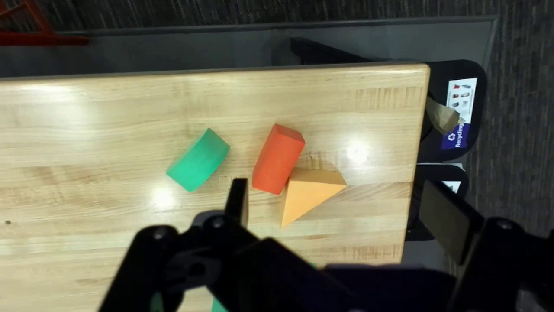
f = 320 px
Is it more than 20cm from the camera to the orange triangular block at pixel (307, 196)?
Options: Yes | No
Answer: Yes
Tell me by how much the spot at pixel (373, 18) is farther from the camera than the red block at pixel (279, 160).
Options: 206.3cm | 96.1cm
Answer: 96.1cm
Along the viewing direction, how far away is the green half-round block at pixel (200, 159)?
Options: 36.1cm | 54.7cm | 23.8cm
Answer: 36.1cm
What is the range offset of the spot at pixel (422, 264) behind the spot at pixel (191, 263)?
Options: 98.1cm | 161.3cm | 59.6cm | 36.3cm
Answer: 161.3cm
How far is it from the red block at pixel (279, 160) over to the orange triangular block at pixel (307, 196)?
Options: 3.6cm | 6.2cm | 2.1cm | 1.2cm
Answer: 6.2cm
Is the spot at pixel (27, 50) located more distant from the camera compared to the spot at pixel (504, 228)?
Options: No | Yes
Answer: Yes
